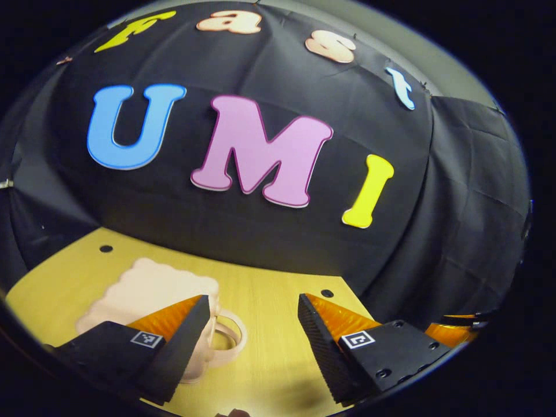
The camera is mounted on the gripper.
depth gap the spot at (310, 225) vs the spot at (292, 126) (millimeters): 138
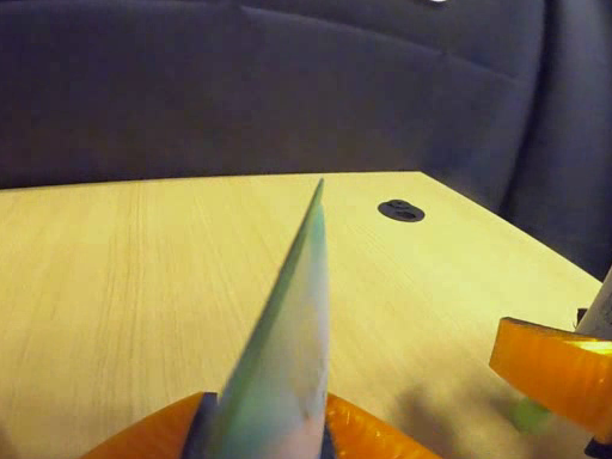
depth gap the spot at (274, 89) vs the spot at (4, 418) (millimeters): 244
